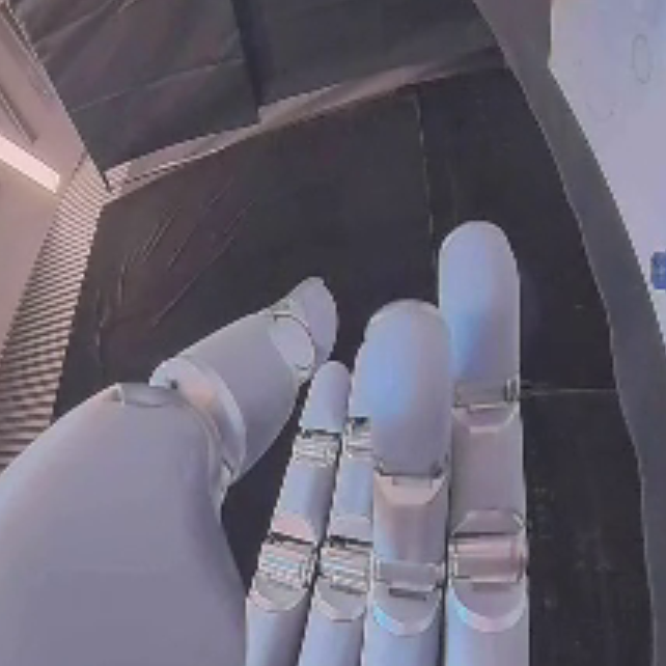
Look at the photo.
**Question:** What is the distance between the camera and the spot at x=197, y=163, in centimeters?
**Answer:** 133.6 centimeters

**Question:** the camera and the spot at x=561, y=315 less than 50 centimeters apart? (yes/no)
**Answer:** no

**Question:** Give me the range from the camera to the spot at x=337, y=119. Use centimeters.
**Answer:** 125.8 centimeters

**Question:** How far back from the lens is the spot at x=26, y=101, in centimeters?
**Answer:** 199.0 centimeters

**Question:** Is the spot at x=586, y=468 at less than 30 centimeters from the camera? (yes/no)
**Answer:** no

**Question:** Estimate the true distance between the spot at x=561, y=315 and the spot at x=586, y=468. Use centimeters.
**Answer:** 24.8 centimeters

**Question:** The spot at x=82, y=1 is how far from the camera, in centimeters?
**Answer:** 86.0 centimeters

**Question:** Depth estimate for the spot at x=347, y=287, please. Use centimeters.
**Answer:** 94.6 centimeters

